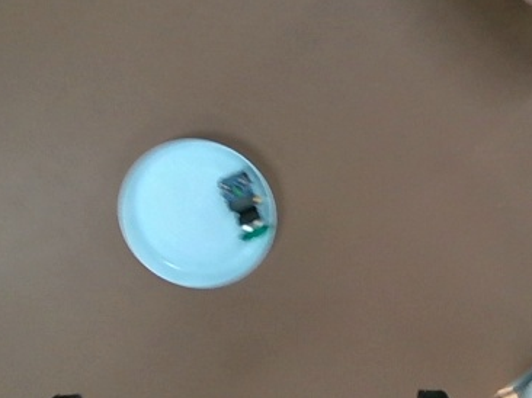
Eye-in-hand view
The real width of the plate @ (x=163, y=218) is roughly 19.0 cm.
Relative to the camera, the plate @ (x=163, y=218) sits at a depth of 68.9 cm.
